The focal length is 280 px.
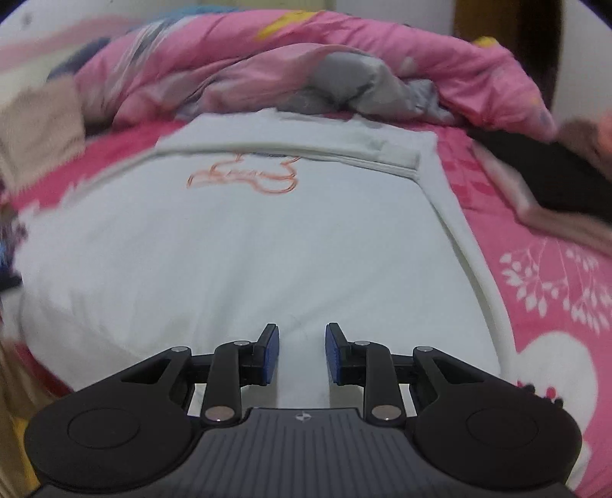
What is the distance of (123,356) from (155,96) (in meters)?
0.641

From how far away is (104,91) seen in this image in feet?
1.608

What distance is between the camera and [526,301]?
0.184 meters

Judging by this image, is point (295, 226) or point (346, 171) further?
point (346, 171)

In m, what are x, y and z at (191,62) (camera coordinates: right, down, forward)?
(-0.257, -0.460, 0.506)

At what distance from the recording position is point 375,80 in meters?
0.435

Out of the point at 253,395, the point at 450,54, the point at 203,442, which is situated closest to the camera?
the point at 203,442

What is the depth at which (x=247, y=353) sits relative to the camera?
0.098m

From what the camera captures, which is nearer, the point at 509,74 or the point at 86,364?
the point at 86,364

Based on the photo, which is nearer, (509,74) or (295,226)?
(295,226)

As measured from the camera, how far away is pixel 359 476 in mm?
40

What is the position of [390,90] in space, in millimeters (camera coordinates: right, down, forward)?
(164, -324, 453)

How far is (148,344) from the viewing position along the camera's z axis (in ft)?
0.505

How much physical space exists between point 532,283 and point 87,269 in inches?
15.82

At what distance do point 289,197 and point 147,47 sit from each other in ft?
1.958

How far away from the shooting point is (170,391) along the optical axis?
2.48 inches

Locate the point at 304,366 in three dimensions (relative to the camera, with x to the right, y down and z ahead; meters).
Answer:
(0.001, 0.057, 0.150)

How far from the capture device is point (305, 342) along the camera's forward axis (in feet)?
0.528

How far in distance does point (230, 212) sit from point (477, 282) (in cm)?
22.2

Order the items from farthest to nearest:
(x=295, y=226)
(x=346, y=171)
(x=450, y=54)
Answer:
(x=450, y=54)
(x=346, y=171)
(x=295, y=226)

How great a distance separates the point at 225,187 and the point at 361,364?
257mm

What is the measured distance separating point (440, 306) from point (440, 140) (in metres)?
0.435

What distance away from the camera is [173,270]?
0.203 meters
